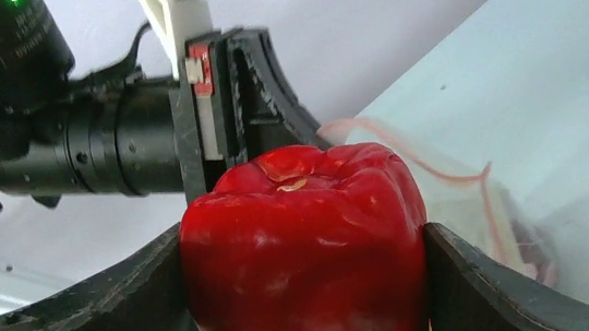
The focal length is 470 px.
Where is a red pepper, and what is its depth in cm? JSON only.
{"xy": [303, 241], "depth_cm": 10.8}
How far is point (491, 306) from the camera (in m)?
0.089
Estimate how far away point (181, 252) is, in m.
0.122
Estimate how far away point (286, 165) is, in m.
0.134
